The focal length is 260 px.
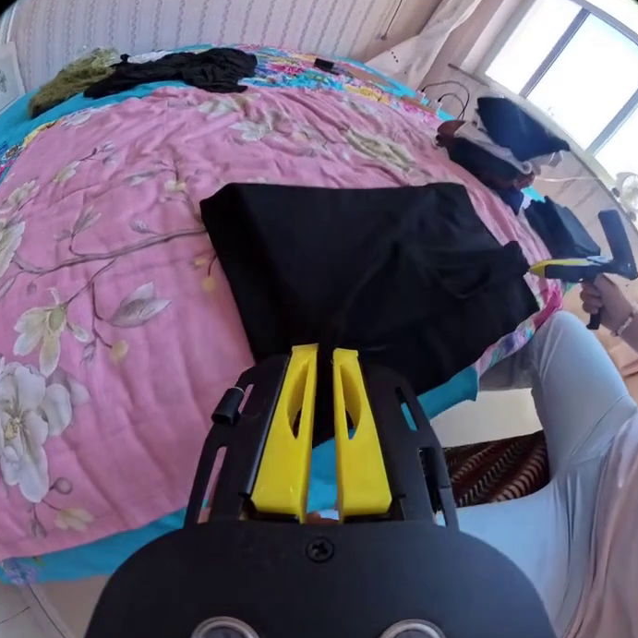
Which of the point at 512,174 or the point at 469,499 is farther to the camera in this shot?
the point at 512,174

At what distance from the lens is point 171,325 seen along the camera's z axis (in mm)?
191

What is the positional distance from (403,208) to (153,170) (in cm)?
34.3

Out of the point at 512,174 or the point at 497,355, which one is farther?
the point at 512,174

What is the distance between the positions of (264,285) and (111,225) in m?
0.18

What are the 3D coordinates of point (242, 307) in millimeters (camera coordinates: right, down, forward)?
(-64, -10, 213)

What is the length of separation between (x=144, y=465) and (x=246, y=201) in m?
0.24

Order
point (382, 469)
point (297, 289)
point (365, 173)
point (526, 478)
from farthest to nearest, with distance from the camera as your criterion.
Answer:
point (365, 173) → point (526, 478) → point (297, 289) → point (382, 469)

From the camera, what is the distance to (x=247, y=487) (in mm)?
59

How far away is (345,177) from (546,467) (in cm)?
57.1

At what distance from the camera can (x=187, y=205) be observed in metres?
0.25

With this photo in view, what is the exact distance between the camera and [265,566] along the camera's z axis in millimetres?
37

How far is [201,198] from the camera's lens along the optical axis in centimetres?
26.2

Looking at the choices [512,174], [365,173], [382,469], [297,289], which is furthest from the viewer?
[512,174]

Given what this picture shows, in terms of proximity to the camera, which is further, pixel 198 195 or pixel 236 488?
pixel 198 195

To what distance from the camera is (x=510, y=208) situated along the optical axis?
555 mm

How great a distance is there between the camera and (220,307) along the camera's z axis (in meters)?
0.21

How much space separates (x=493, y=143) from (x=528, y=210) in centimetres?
22.3

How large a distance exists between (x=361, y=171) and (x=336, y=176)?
0.07 m

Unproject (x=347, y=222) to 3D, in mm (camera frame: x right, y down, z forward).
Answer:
(33, -114, 297)

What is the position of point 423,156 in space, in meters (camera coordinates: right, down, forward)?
(0.240, -0.391, 0.525)

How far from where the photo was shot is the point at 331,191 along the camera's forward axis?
12.67 inches

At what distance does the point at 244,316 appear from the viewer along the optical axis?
0.21 m
